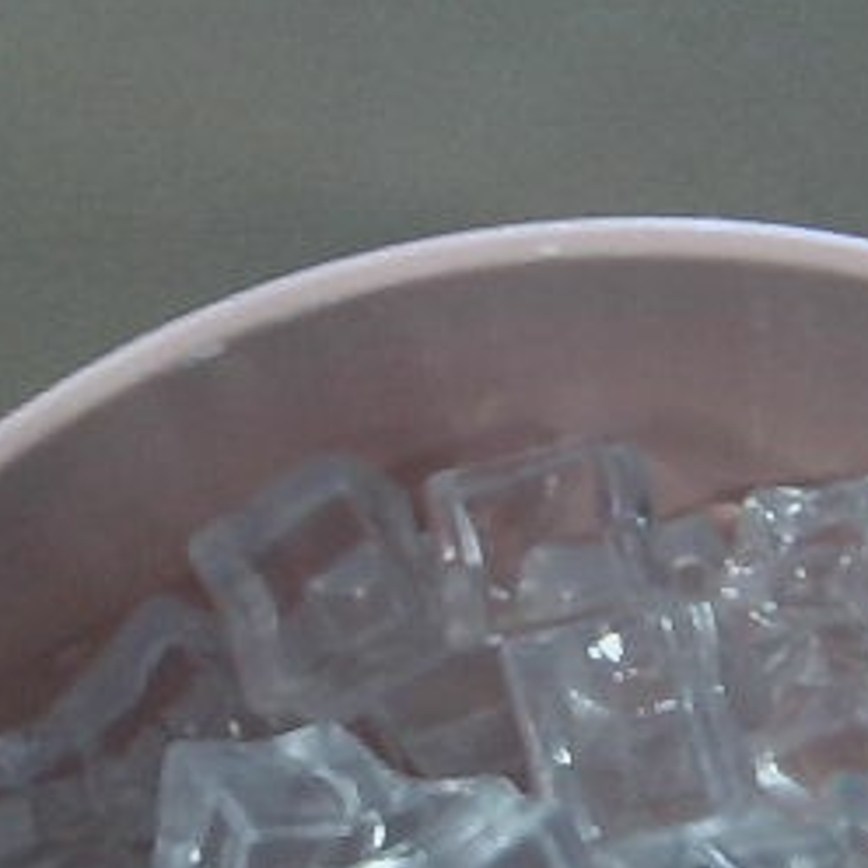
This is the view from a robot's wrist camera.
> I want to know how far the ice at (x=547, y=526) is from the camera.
187 millimetres or so.
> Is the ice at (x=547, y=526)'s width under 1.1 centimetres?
no
